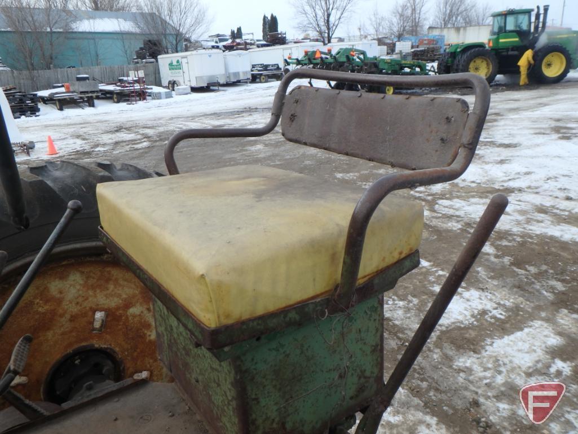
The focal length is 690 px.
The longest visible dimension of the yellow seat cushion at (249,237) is 0.52m.
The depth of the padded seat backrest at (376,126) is 1.45m.
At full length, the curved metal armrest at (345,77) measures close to 0.67m.
